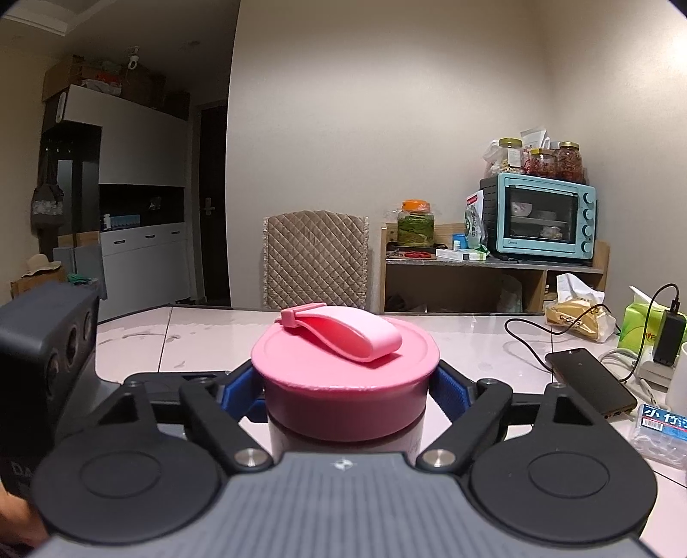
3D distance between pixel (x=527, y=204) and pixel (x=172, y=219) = 293.2 cm
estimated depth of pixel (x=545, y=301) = 94.1 cm
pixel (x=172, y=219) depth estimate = 273.3 cm
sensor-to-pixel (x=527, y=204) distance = 98.6 cm
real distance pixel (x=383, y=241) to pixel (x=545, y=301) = 59.9 cm
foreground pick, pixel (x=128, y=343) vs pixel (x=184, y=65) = Pixel (x=128, y=343)
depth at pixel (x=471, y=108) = 114.7 cm
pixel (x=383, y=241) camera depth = 98.7 cm
